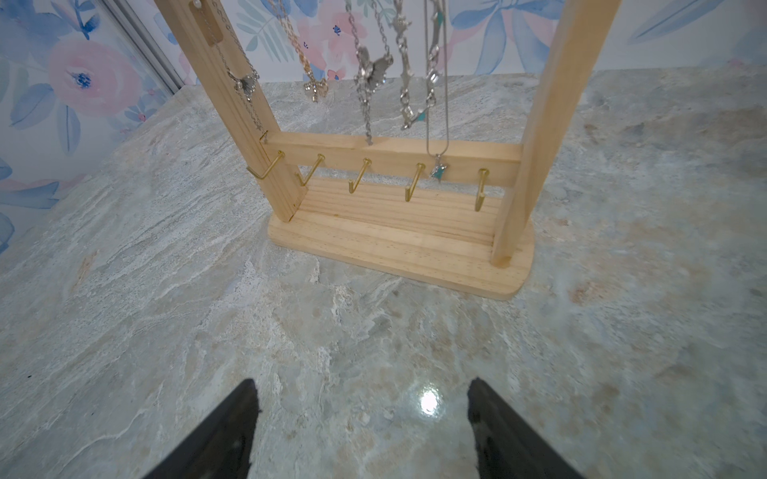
approach-axis distance from the gripper tips to the teal pendant at x=439, y=171 ... 120 mm
offset from gripper axis to the teal pendant at x=439, y=171 ... right 48 mm, up 46 mm
